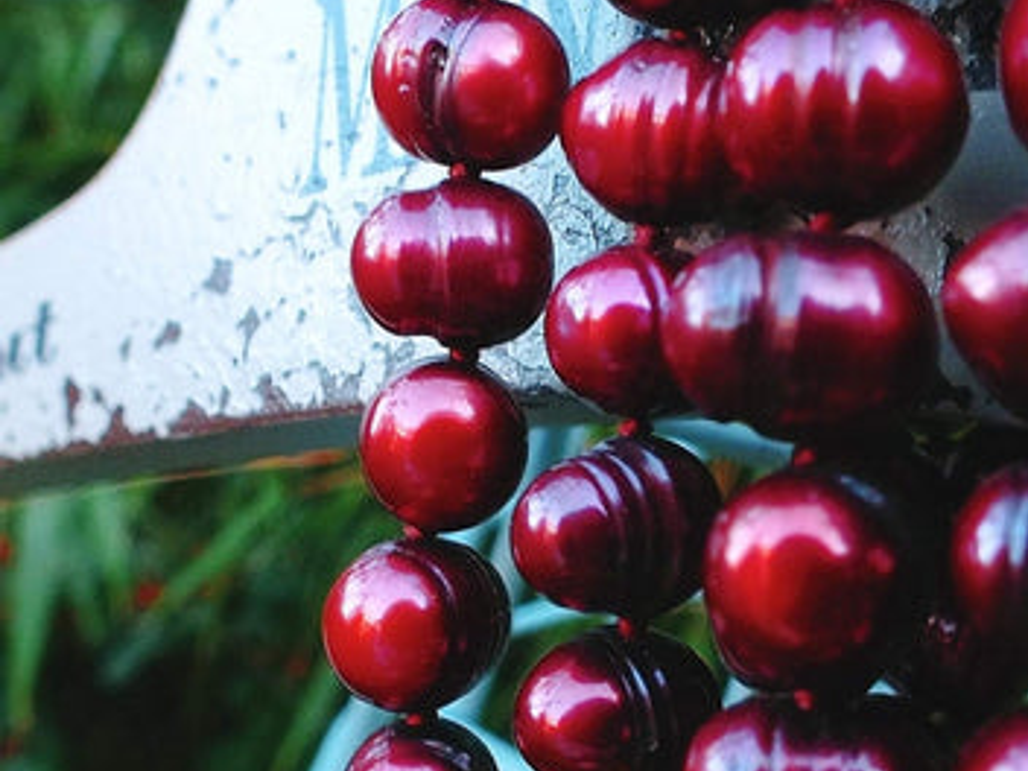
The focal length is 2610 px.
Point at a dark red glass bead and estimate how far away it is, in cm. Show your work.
Location: (798, 331)
Edge pixels: (664, 331), (936, 331)
Size in pixels = 936 - 664 = 272 px
Physical size ≈ 1.1 cm
Distance from the camera = focal length × physical size / size in pixels = 2610 × 1.1 / 272 = 10.6 cm
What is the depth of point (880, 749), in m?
0.11
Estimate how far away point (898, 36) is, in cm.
10.8
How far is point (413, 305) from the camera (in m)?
0.13
